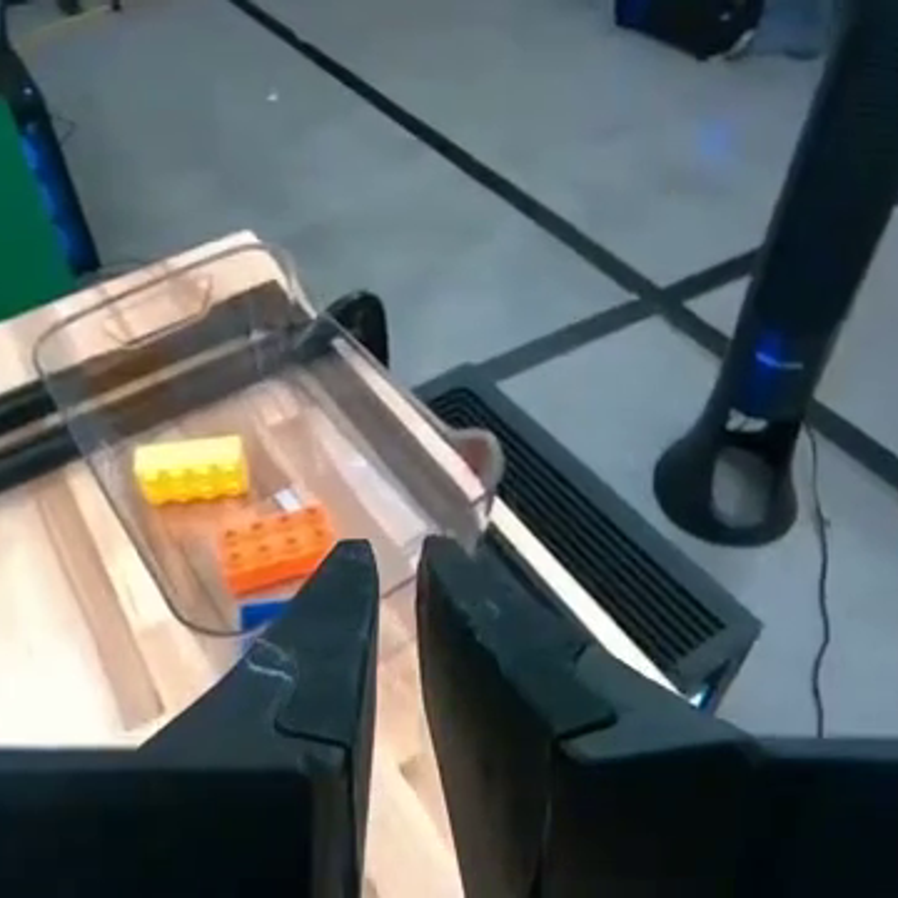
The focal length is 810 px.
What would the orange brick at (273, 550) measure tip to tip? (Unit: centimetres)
around 6.3 cm
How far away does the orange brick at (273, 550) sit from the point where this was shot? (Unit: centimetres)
Roughly 44.9 cm.
